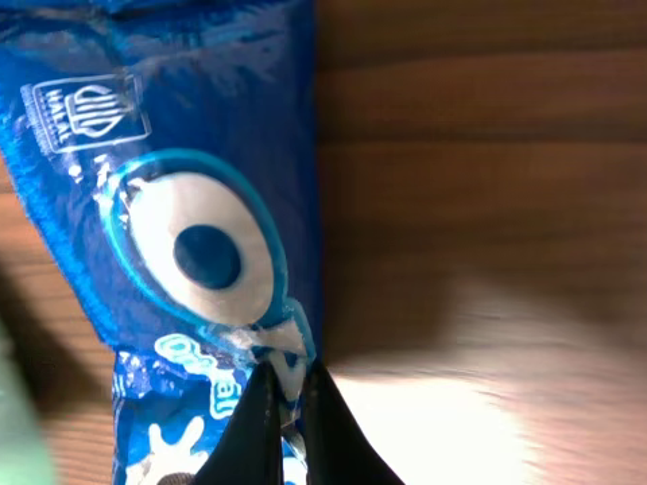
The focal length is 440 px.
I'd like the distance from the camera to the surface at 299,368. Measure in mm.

I'd estimate 90 mm.

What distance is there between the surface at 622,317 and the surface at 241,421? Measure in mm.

The distance is about 73 mm.

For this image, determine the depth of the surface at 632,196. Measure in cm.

Estimated at 8.1 cm.

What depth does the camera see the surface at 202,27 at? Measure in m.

Its depth is about 0.074 m.

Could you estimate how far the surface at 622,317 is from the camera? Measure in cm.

It's about 8.7 cm away.

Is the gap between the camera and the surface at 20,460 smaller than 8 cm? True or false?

false

